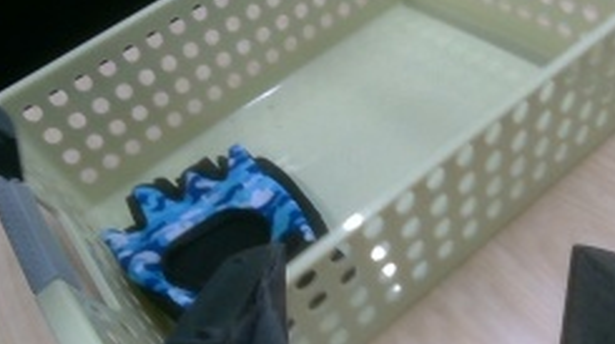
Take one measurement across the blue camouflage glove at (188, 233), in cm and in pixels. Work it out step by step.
Real span ~ 9.1 cm
Edge pixels: (124, 267), (291, 180)
Apparent span = sqrt((291 - 124)**2 + (267 - 180)**2) = 188 px
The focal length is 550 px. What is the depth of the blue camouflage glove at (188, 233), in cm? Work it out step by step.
Distance = focal length * real span / apparent span = 550 * 9.1 / 188 = 26.6 cm
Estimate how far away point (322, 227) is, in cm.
26.4
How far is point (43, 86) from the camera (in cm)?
28.1
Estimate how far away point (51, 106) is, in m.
0.287
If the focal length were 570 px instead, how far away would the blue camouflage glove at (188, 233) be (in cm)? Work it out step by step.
Distance = focal length * real span / apparent span = 570 * 9.1 / 188 = 27.6 cm
